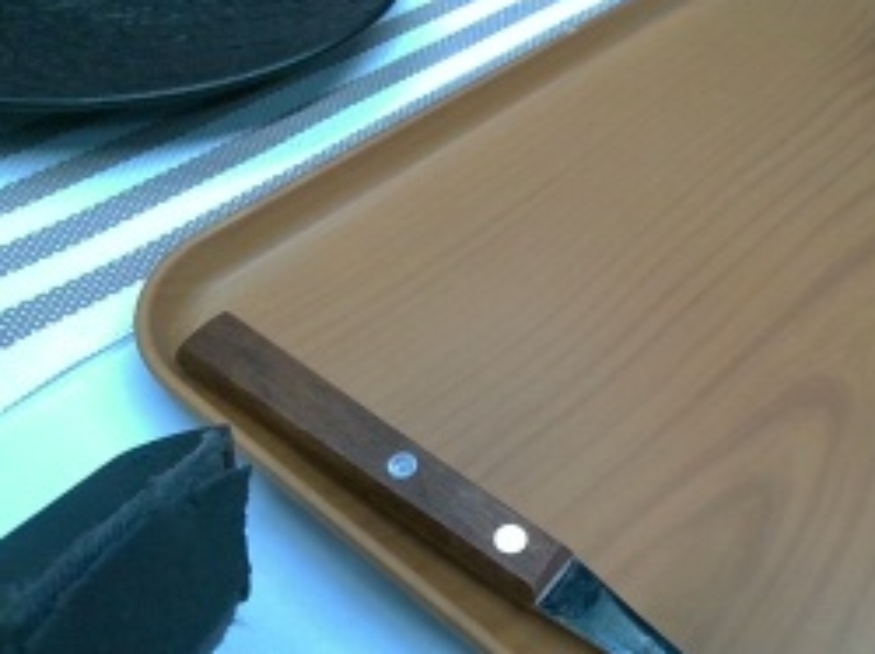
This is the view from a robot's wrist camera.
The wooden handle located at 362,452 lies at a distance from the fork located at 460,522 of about 0.03 m.
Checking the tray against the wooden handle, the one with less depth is the wooden handle.
